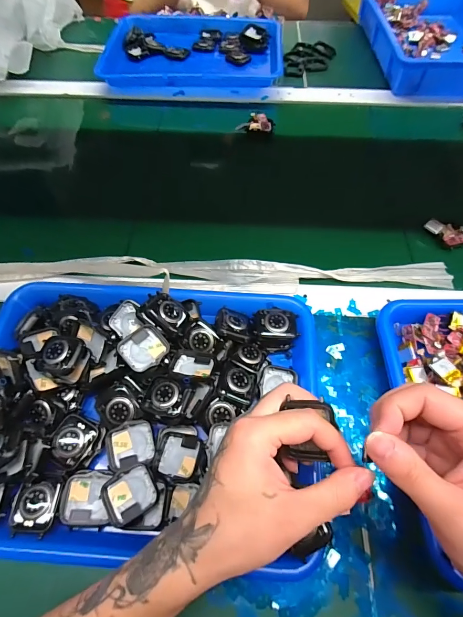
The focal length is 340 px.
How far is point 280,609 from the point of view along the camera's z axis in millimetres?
269

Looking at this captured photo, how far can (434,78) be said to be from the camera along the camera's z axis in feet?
1.888

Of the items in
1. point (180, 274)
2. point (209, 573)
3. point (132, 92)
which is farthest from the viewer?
point (132, 92)

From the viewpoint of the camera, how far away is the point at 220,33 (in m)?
0.691

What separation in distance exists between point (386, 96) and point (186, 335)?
0.579 m

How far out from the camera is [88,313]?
339mm

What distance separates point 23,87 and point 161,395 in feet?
2.138

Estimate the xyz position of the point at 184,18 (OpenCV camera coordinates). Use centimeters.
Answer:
(-9.3, -57.4, 67.2)

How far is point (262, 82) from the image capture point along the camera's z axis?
619 millimetres

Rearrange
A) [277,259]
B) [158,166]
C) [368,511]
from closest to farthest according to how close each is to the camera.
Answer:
[368,511] < [158,166] < [277,259]

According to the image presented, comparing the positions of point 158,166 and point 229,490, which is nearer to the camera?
point 229,490

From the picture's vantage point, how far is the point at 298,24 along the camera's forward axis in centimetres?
74.8

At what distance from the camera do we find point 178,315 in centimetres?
35.5

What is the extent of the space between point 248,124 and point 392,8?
507 millimetres

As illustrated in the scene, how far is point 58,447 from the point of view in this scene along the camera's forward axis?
0.981ft

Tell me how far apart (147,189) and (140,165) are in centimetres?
10.5

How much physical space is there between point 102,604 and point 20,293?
0.299 m

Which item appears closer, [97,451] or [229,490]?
[229,490]

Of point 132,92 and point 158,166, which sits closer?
point 132,92

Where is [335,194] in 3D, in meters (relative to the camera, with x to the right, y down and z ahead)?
(0.403, -0.442, 1.322)

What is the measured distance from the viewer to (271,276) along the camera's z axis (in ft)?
1.330

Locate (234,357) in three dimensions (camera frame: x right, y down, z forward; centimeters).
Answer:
(0.3, 4.9, 34.2)

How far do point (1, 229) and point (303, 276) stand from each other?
1.075m
